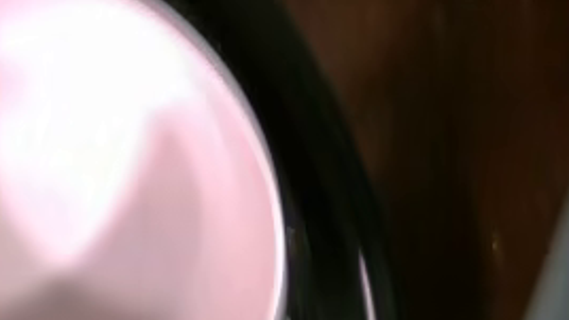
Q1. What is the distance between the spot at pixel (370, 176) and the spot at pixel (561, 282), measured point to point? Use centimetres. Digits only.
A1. 5.5

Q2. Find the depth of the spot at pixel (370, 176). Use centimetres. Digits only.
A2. 19.3

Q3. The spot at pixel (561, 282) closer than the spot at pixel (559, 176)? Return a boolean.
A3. true

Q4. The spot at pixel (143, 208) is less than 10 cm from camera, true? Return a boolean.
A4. false

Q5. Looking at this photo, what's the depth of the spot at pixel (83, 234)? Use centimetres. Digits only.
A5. 18.2

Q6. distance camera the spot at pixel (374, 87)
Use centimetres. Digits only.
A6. 19.1

